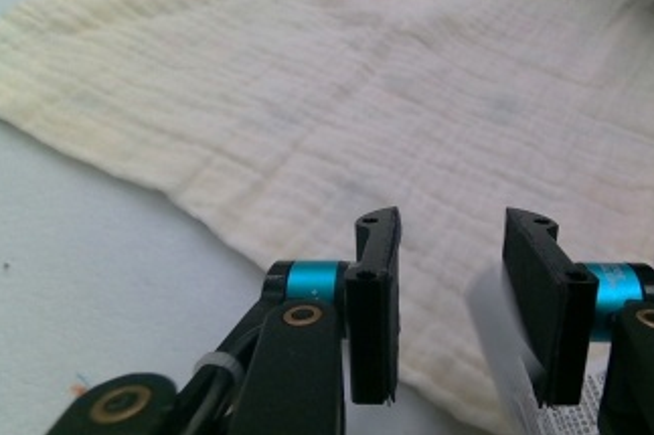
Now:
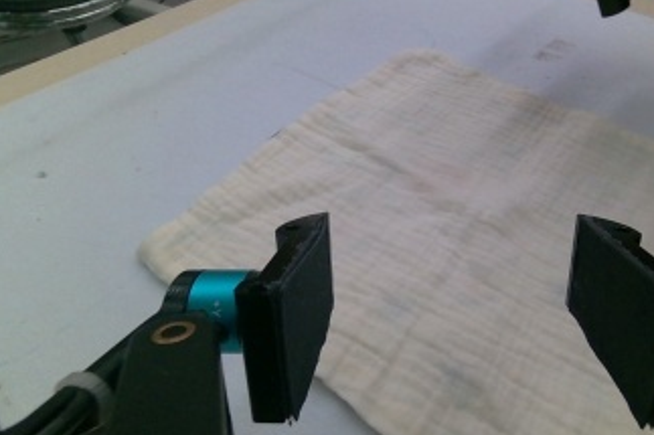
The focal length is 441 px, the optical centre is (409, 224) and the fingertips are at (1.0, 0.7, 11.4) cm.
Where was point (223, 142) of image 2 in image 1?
out of view
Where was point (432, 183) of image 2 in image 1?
out of view
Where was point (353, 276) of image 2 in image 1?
[228, 87]
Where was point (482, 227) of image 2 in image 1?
[403, 38]
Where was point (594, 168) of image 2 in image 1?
out of view
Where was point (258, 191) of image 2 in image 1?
out of view
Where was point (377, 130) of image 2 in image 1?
out of view
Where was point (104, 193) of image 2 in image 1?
out of view
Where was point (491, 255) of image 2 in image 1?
[411, 67]
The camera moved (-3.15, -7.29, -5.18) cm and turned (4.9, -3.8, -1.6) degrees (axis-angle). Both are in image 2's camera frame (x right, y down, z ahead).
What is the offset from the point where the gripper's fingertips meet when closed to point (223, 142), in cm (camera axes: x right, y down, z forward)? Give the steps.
Same point in image 1: out of view, so can't triangulate
Estimated depth: about 31.2 cm
Right of the camera = (x - centre x) * depth / focal length = (223 - 409) * 31.2 / 441 = -13.2 cm
Down from the camera = (y - centre y) * depth / focal length = (142 - 224) * 31.2 / 441 = -5.8 cm
From the fingertips = (right, down, depth) - fingertips = (-13.2, -5.8, 31.2) - (1.0, 0.7, 11.4) = (-14.2, -6.5, 19.8) cm
If I closed now, would that point be between the fingertips? no
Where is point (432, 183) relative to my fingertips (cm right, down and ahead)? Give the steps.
Same point in image 1: out of view, so can't triangulate
Estimated depth: about 29.8 cm
Right of the camera = (x - centre x) * depth / focal length = (432 - 409) * 29.8 / 441 = 1.6 cm
Down from the camera = (y - centre y) * depth / focal length = (183 - 224) * 29.8 / 441 = -2.8 cm
From the fingertips = (right, down, depth) - fingertips = (1.6, -2.8, 29.8) - (1.0, 0.7, 11.4) = (0.6, -3.5, 18.4) cm
If I closed now, would that point be between the fingertips? no
